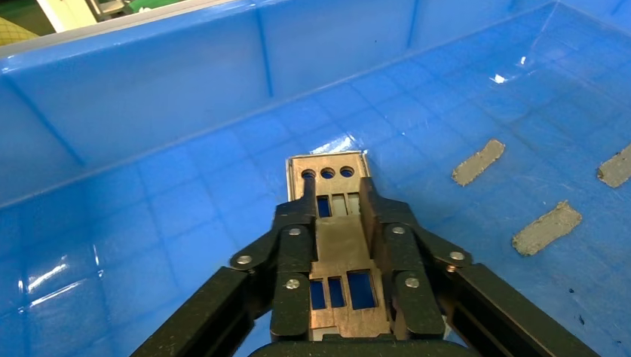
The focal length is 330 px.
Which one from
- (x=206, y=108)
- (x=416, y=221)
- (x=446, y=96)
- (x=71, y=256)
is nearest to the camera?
(x=416, y=221)

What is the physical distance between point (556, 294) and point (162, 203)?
0.715ft

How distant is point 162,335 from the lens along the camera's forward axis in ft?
0.253

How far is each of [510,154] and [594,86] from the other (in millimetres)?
117

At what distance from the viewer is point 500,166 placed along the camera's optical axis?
209 millimetres

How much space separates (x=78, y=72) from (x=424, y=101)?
22.1cm

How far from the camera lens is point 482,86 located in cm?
26.0

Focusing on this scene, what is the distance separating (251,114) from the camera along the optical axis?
0.791 feet

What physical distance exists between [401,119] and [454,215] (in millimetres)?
84

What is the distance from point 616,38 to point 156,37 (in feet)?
1.271

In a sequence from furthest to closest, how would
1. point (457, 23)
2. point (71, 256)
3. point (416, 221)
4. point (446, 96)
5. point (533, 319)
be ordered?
point (457, 23) → point (446, 96) → point (71, 256) → point (416, 221) → point (533, 319)

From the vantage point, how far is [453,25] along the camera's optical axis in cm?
29.0

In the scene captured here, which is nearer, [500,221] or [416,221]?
[416,221]

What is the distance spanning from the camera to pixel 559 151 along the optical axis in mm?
217

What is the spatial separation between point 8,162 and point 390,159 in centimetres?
22.1

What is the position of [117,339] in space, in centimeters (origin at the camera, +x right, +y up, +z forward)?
(-9.2, -7.5, 15.0)

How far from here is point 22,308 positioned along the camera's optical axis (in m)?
0.160

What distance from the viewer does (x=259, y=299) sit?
0.107 m

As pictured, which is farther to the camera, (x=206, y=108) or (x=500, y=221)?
(x=206, y=108)

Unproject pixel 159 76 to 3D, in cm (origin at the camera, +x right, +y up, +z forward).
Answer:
(-9.1, 5.9, 19.1)

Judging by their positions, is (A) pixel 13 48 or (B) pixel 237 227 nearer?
(B) pixel 237 227

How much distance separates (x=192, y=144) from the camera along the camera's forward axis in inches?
8.86

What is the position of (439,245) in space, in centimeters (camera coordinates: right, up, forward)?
(4.3, -2.3, 11.2)
